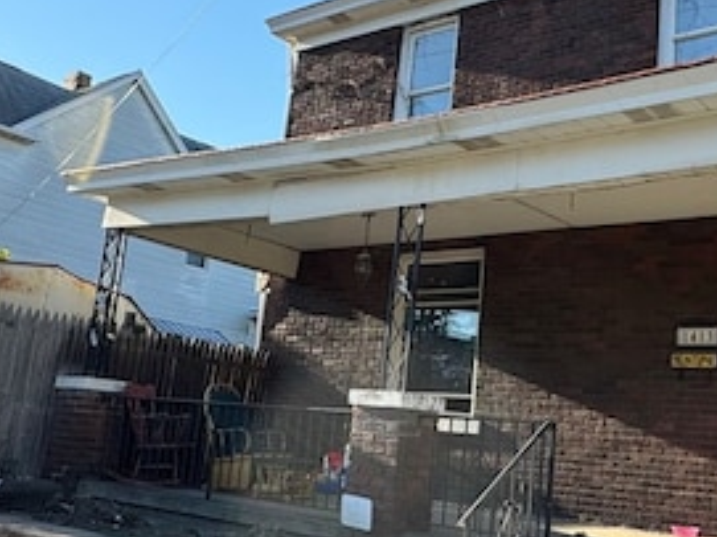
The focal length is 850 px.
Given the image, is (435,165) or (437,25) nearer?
(435,165)

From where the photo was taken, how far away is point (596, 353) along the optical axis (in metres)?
8.05

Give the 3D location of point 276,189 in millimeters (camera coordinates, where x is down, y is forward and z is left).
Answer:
(-776, 8474, 757)

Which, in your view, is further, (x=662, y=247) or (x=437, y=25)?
(x=437, y=25)

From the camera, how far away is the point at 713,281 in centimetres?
740

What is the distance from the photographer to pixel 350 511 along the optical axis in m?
5.94

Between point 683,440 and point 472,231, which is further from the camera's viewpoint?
point 472,231

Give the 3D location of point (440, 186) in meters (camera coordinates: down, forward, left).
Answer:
(-0.70, 7.15, -0.72)

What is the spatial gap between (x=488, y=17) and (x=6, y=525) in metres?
7.34

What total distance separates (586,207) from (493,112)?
173 cm

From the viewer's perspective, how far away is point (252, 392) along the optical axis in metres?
10.5

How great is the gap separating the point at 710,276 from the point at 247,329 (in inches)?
727

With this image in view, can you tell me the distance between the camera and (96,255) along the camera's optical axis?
22191mm

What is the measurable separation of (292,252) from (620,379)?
15.6ft

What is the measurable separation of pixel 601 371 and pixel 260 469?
349 cm

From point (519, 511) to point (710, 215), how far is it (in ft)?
12.2

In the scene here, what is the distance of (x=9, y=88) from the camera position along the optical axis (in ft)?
73.3

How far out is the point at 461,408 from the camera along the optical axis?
919 centimetres

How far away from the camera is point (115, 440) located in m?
8.67

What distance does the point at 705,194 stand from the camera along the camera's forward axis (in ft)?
22.9

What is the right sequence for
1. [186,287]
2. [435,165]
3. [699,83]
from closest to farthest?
[699,83] < [435,165] < [186,287]

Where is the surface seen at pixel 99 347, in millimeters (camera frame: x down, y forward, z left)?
(812, 9126, 2587)

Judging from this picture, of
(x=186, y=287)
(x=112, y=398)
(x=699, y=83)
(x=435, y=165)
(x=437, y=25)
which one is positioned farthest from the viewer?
(x=186, y=287)
